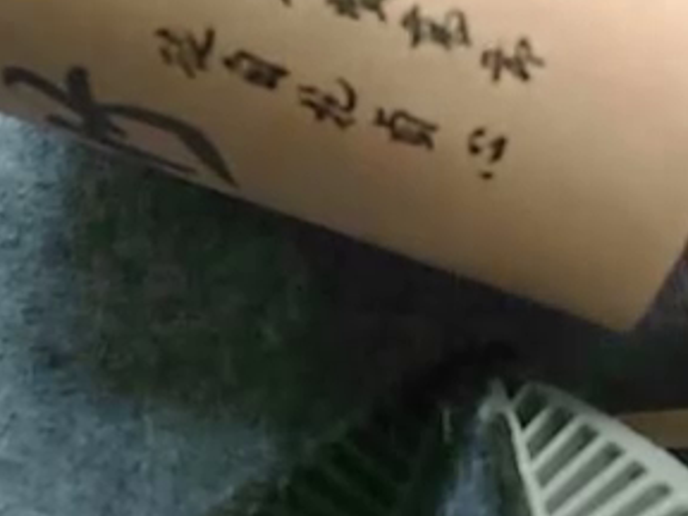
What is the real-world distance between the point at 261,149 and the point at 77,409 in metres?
0.074

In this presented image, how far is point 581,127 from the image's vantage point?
3.18 inches

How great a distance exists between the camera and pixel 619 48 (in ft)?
0.257

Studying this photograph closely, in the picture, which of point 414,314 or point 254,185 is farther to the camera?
point 414,314

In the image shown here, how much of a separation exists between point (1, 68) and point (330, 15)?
0.029 metres

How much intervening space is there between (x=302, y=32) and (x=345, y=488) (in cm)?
4.4

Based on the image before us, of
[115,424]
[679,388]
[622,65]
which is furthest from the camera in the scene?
[115,424]

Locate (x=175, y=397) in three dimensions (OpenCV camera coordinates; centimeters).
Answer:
(-2.2, 1.8, 14.9)

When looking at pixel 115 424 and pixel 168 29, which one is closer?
pixel 168 29

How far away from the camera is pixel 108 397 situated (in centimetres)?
15.2

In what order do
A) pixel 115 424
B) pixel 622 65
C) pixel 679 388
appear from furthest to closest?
pixel 115 424 > pixel 679 388 > pixel 622 65

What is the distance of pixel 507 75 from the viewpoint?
0.080 m

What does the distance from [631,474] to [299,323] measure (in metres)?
0.058

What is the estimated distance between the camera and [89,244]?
15.4 centimetres

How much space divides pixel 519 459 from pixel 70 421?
7.2 cm

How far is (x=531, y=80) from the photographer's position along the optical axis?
0.080 meters

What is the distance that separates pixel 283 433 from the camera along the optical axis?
0.144 m

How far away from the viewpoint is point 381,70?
8.2 cm

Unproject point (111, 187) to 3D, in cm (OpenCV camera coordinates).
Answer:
(-3.1, -1.0, 15.3)

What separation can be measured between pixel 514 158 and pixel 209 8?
0.085ft

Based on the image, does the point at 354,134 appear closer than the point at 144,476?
Yes

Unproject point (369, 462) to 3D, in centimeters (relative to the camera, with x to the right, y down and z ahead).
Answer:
(0.3, 2.0, 10.8)

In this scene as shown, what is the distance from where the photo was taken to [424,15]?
80 millimetres
